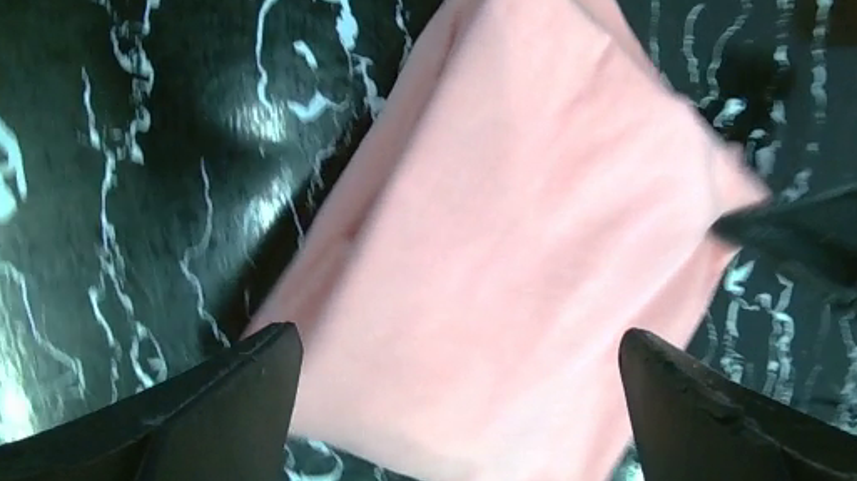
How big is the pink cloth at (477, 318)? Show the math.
Actual span ≈ 22.6 cm
Edge pixels: (392, 468), (636, 41)
Span in pixels = √((636 − 392)² + (468 − 41)²) = 492 px
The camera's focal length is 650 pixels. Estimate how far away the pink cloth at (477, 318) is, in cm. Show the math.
Distance = focal length × actual span / span in pixels = 650 × 22.6 / 492 = 29.9 cm
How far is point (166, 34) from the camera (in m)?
0.23
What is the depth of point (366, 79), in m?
0.27
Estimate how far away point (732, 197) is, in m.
0.36
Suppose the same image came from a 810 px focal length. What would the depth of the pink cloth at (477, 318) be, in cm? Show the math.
Distance = focal length × actual span / span in pixels = 810 × 22.6 / 492 = 37.2 cm
